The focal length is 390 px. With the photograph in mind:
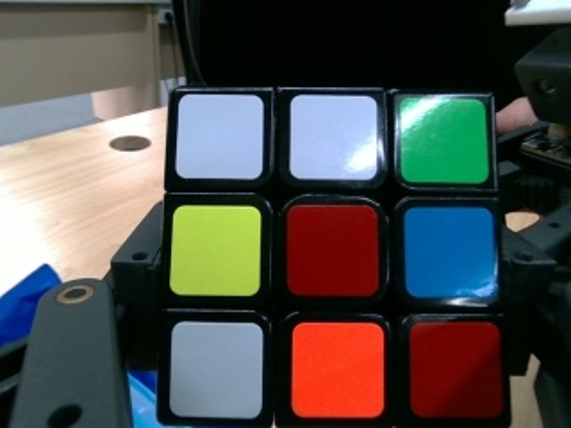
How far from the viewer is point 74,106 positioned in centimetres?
153.3

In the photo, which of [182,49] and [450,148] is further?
[182,49]

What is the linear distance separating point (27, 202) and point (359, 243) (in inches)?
14.12

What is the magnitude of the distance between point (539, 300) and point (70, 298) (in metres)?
0.089

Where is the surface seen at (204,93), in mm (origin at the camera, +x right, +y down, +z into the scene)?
(-16, -24, 75)

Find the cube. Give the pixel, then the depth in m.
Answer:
[334,255], 0.073 m

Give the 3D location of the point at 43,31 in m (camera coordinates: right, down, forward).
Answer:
(-0.859, -0.651, 1.324)

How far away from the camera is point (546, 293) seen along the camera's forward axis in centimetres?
7.6

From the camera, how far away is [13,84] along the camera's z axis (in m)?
1.311

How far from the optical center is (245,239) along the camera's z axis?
73 millimetres

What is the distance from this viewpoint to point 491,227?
72mm

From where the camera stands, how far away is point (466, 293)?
7.1 centimetres

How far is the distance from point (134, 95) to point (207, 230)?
6.327 ft

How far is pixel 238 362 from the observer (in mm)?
72

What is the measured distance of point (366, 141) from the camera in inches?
2.91

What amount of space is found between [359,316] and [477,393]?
0.96 inches

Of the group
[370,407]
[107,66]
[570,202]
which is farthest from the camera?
[107,66]

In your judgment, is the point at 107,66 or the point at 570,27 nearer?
the point at 570,27
